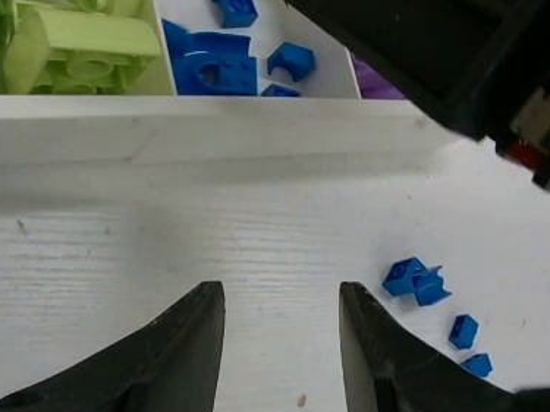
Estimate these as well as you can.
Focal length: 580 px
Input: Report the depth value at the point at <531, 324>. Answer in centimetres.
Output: 32.7 centimetres
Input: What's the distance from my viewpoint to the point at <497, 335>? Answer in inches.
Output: 12.2 inches
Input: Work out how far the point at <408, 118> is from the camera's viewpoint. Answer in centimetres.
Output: 23.6 centimetres
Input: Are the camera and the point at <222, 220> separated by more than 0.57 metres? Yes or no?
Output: No
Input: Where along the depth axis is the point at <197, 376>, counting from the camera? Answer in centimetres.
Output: 11.3 centimetres
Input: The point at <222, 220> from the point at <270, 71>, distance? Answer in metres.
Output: 0.078 metres
